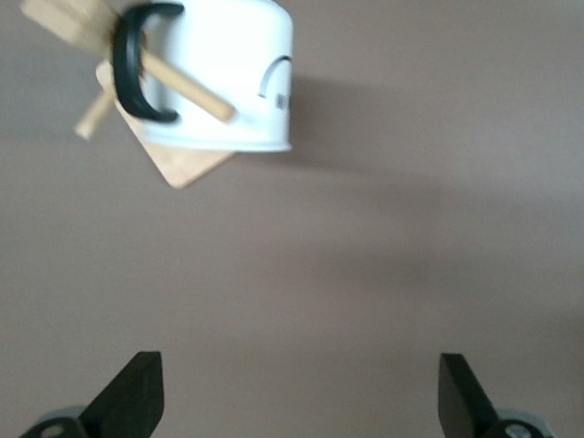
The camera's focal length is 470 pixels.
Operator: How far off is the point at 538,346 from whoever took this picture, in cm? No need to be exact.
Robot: From the lens, the point at 538,346 is about 60 centimetres away.
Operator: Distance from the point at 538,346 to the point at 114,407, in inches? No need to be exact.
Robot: The Euclidean distance from the point at 114,407 to the point at 538,346 measures 24 inches.
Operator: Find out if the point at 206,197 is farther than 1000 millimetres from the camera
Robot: No
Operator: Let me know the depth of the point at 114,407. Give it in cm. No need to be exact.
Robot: The z-distance from the camera to the point at 114,407 is 12 centimetres.
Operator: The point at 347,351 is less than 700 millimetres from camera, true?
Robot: Yes
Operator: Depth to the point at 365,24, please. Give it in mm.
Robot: The point at 365,24 has a depth from the camera of 541 millimetres.
